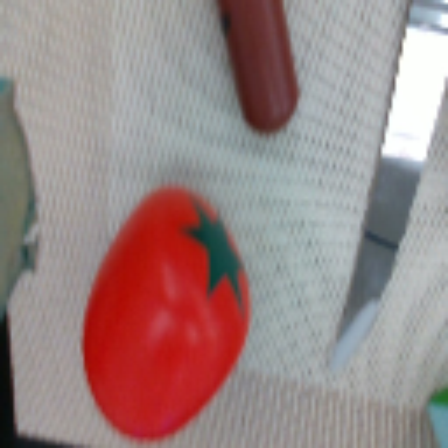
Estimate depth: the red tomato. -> 127 millimetres
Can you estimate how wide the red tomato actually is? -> 49 millimetres
